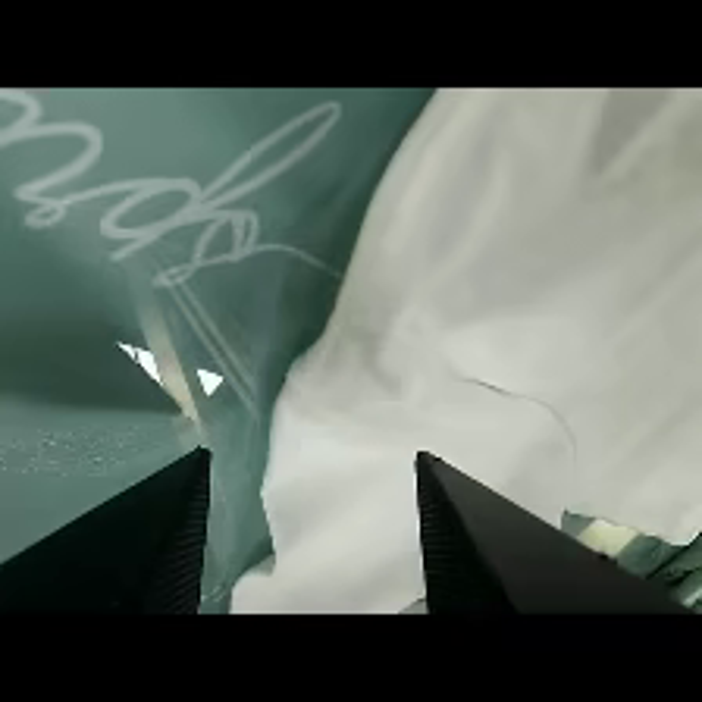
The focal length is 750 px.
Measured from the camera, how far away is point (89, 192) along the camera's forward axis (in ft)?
0.395

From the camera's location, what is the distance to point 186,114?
0.394 ft

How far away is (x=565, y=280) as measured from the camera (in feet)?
0.751

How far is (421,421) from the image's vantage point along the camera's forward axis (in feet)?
0.782

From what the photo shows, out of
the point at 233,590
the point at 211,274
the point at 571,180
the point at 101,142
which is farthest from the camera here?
the point at 233,590

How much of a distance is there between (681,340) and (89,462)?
25.9cm

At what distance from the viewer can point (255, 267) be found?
0.500 ft

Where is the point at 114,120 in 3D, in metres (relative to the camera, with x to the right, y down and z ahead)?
(-0.032, -0.037, 0.114)

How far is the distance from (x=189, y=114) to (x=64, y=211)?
0.025m

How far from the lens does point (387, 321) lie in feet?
0.626

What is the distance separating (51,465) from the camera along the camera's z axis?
161 millimetres

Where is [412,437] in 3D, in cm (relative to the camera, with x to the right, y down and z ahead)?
(2.8, 2.4, 24.3)

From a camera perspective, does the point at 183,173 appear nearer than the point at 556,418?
Yes

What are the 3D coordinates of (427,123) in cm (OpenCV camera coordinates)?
(2.0, -4.8, 15.1)

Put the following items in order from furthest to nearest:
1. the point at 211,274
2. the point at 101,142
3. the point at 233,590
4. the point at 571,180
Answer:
the point at 233,590 → the point at 571,180 → the point at 211,274 → the point at 101,142

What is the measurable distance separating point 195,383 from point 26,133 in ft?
0.234

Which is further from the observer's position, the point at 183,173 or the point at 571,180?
the point at 571,180

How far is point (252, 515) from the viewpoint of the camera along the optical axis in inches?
8.85

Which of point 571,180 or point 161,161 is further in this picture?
point 571,180

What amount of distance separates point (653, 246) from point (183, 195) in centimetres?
17.6

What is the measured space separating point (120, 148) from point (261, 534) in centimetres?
14.8

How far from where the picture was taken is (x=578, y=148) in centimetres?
18.6

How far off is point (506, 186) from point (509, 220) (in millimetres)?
13
